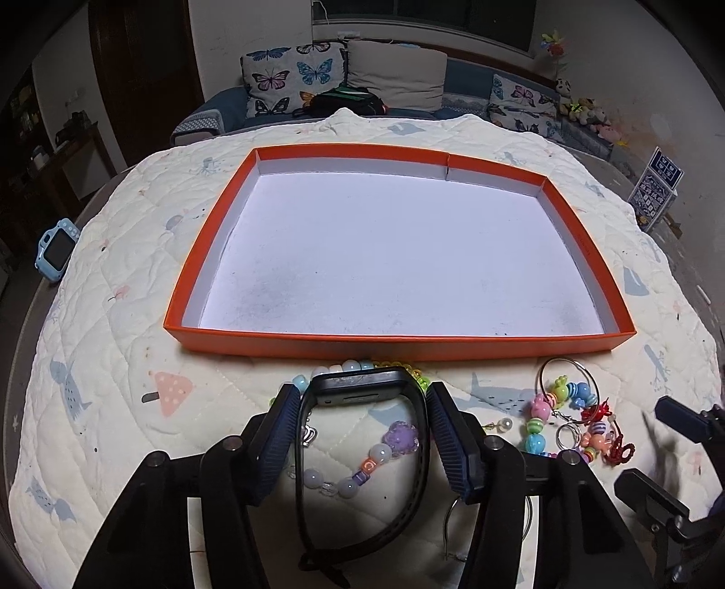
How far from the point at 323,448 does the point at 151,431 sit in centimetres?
10.2

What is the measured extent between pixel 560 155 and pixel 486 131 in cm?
15.5

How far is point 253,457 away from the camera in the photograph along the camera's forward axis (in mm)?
72

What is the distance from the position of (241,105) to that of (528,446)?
5.832 feet

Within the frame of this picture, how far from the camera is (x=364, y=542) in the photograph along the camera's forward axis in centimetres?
9.5

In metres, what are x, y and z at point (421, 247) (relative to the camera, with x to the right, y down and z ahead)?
(0.041, -0.048, 0.189)

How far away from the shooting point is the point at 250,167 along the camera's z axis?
21.1 cm

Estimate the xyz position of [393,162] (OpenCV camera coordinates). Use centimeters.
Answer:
(2.8, -14.2, 23.1)

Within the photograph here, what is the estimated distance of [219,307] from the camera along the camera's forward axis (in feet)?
0.516

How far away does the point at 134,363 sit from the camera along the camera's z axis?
13.4 cm

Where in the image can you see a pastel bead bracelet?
(381, 453)

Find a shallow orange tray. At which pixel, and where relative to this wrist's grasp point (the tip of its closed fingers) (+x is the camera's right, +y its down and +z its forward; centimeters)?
[399, 342], offset (1.6, -2.3, -0.9)

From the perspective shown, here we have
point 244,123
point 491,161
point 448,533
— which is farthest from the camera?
point 244,123

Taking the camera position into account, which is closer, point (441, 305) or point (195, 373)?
point (195, 373)

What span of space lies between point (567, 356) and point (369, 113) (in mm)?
1419

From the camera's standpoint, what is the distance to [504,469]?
0.203ft

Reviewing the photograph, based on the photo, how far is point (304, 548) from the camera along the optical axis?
0.304 ft

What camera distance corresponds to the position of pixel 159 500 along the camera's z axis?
4.6 centimetres

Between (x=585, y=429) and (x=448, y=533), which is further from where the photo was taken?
(x=585, y=429)

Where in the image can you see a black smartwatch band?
(358, 390)
